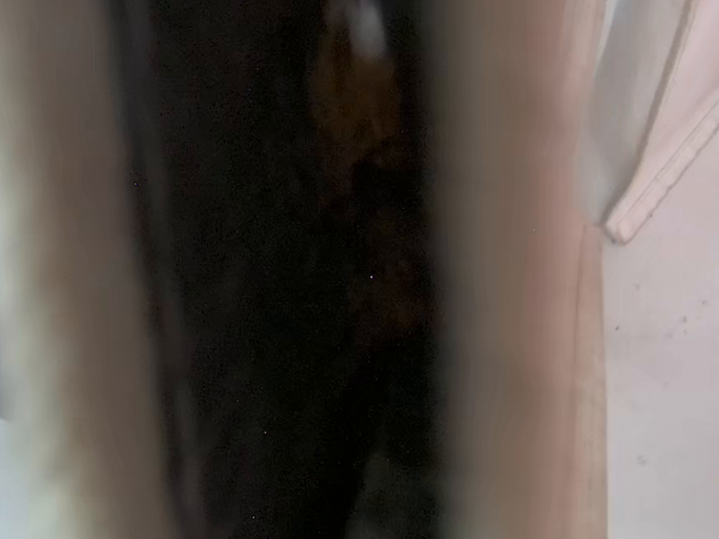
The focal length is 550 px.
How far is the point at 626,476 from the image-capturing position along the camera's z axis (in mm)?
329

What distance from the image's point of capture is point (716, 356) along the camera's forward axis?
1.140 ft

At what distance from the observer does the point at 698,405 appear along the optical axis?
0.336 m

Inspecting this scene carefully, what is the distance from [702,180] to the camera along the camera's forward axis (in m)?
0.412

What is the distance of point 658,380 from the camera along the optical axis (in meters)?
0.349

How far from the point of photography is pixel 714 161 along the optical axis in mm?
418

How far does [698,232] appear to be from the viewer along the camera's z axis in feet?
1.287

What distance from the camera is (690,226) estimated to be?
395mm

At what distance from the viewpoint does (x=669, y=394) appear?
34.4 centimetres
